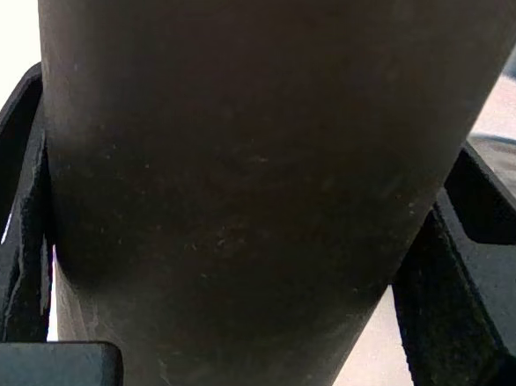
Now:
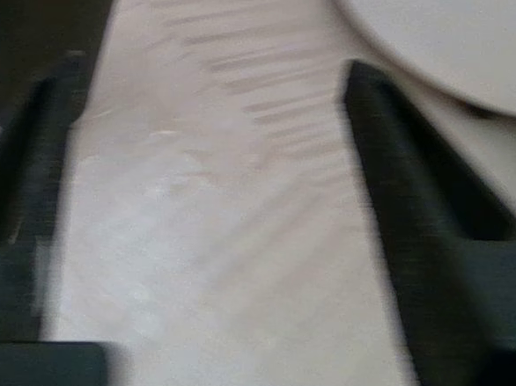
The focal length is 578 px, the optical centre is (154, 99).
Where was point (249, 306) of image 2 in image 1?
out of view
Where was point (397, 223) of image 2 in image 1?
on the gripper
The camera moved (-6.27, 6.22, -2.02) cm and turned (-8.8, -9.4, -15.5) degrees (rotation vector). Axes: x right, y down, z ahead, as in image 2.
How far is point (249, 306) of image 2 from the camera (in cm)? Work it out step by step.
Match in image 1: out of view, so can't triangulate
Depth ≈ 24.1 cm
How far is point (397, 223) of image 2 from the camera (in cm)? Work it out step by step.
Match in image 1: it moves with the camera, so can't triangulate
Depth ≈ 9.4 cm
